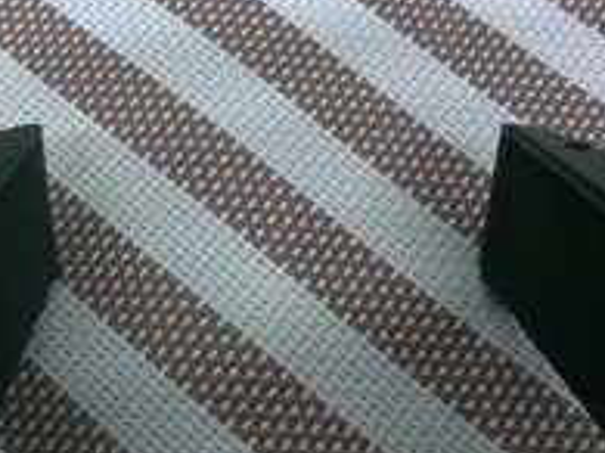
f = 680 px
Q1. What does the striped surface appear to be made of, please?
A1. Woven synthetic or fabric strands

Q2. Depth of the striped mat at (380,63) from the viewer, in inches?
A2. around 4.7 inches

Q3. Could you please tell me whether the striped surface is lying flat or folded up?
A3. The striped surface is lying flat.

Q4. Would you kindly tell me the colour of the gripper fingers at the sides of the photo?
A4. Black

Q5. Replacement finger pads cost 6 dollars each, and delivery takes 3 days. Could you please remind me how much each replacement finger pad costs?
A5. Each replacement finger pad costs 6 dollars.

